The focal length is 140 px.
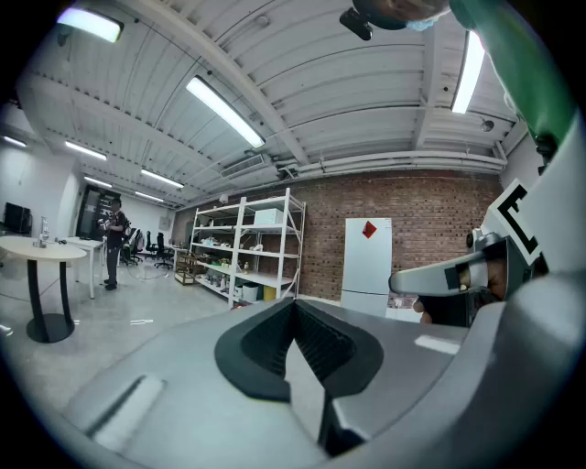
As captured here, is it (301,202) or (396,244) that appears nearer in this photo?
(396,244)

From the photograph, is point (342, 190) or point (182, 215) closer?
point (342, 190)

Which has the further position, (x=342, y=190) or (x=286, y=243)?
(x=286, y=243)

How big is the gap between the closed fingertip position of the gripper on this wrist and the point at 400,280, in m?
0.10

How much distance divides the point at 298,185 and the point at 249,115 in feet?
5.02

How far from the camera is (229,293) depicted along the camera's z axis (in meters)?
2.16

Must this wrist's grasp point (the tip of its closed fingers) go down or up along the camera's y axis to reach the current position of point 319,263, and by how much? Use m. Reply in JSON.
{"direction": "down", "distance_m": 0.489}

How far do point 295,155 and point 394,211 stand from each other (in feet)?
6.01

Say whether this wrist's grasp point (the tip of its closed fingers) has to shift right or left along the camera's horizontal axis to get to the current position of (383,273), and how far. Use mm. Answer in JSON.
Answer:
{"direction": "right", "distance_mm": 952}

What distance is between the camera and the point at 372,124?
4.985ft

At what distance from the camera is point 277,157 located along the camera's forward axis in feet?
8.22

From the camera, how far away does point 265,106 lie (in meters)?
1.30

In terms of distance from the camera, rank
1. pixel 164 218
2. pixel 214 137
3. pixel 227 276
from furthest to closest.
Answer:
pixel 164 218, pixel 227 276, pixel 214 137

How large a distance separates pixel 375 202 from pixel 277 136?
1.91m

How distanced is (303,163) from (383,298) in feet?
7.89

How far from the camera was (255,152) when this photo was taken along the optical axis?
1.90 m

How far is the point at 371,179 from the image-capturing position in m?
2.06

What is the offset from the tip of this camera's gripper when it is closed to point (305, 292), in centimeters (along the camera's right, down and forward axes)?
(21.1, 100.7, 212.1)

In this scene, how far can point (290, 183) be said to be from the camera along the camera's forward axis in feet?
9.23

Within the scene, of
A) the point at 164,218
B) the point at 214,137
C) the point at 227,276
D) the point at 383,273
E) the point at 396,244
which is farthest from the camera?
the point at 164,218

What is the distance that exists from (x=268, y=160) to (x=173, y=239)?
619.0cm

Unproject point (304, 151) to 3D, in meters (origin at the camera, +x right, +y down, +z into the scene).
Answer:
(0.217, -1.446, 2.311)

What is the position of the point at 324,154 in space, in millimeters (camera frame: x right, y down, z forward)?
(593, -1415, 2328)

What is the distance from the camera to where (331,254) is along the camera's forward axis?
2158 mm

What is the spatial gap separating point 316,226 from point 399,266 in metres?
1.45

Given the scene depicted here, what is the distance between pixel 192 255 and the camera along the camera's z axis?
3.17 m

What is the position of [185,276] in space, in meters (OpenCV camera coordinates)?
(-2.599, 1.107, 2.768)
